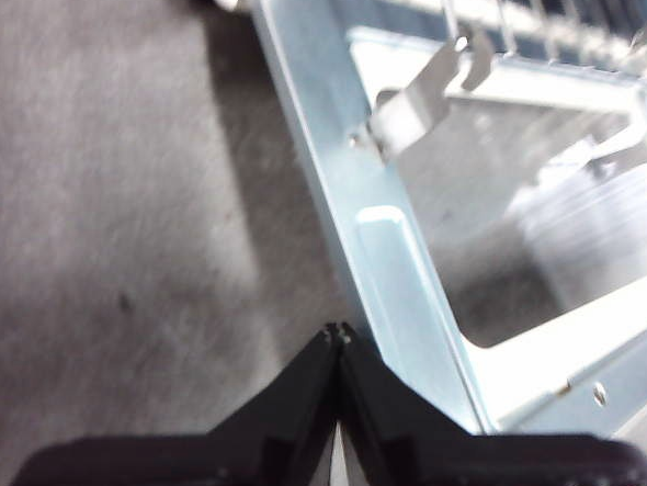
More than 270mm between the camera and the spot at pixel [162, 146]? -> No.
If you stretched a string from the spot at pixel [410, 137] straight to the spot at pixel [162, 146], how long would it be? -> ~83mm.
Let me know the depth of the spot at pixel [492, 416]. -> ~154mm.
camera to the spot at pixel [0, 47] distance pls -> ~150mm.
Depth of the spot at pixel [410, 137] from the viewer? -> ~151mm.
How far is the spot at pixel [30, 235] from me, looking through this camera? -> ~140mm.
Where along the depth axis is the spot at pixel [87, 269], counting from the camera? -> ~146mm.
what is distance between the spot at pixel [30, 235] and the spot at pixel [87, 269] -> ~17mm.
